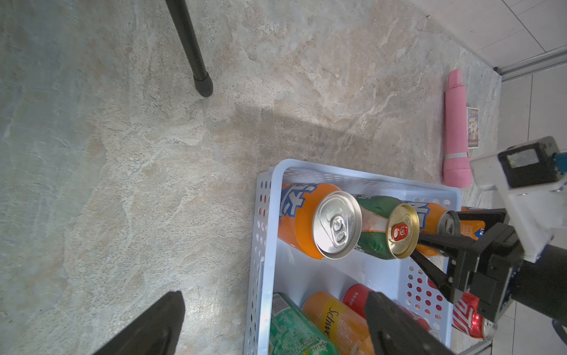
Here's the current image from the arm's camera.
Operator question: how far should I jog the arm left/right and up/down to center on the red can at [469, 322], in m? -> right by 0.309, down by 0.232
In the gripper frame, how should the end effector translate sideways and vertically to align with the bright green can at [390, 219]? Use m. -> right by 0.114, down by 0.027
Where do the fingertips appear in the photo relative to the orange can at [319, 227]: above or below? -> below
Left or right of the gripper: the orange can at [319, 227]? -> right
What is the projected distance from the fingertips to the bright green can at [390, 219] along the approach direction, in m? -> 0.097
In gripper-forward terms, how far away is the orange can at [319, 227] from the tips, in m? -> 0.066
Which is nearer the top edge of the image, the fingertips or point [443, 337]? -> the fingertips
